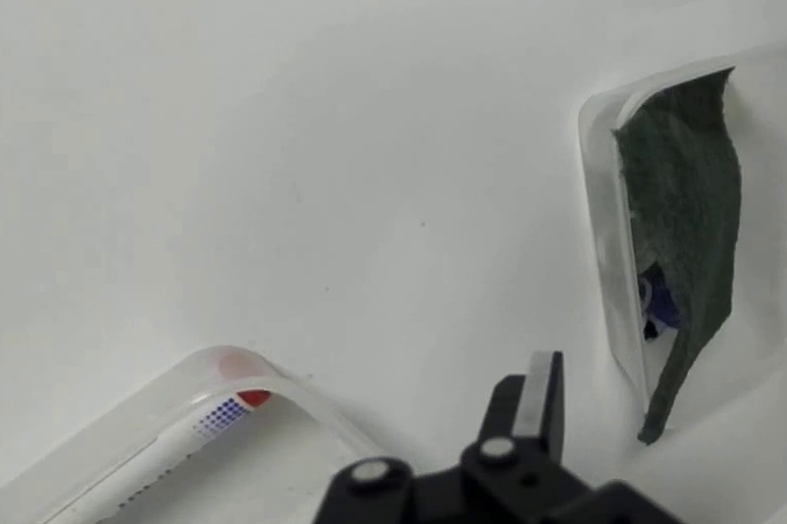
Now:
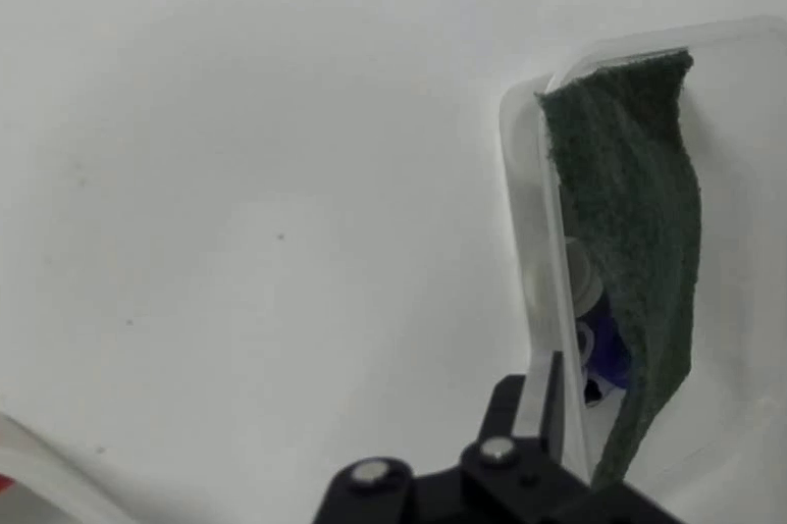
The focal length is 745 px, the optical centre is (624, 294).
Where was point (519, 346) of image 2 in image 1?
[591, 294]
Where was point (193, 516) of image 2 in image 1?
[368, 421]
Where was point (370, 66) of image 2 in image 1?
[483, 94]
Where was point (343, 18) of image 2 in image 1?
[463, 61]
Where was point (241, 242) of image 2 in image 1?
[396, 229]
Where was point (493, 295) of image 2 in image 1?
[575, 257]
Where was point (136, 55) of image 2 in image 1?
[328, 106]
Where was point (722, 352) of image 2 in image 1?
[761, 294]
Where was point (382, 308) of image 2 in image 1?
[493, 271]
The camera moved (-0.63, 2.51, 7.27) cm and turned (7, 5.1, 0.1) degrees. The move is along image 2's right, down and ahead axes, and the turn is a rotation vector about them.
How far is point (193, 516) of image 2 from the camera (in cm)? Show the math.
Same point in image 1: (368, 421)
Lens distortion: small
With the camera's turn undone = (368, 421) rotated by (-7, -5.1, -0.1) degrees = (283, 524)
Parallax in x = 283 − 193 = 90 px
Pixels from centre = 283 − 624 = -341 px
Depth = (focal length × move right − pixels from centre × move ahead) ÷ parallax = (745 × (-0.63) − (-341) × 7.27) ÷ 90 = (-469.35 − (-2479.07)) ÷ 90 = 2009.72 ÷ 90 = 22.3 cm
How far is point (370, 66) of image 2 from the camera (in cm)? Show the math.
Same point in image 1: (483, 94)
Lens distortion: small
With the camera's turn undone = (483, 94) rotated by (-7, -5.1, -0.1) degrees = (417, 186)
Parallax in y = 186 − 66 = 120 px
Pixels from centre = 186 − 294 = -108 px
Depth = (focal length × move down − pixels from centre × move ahead) ÷ parallax = (745 × 2.51 − (-108) × 7.27) ÷ 120 = (1869.95 − (-785.16)) ÷ 120 = 2655.11 ÷ 120 = 22.1 cm
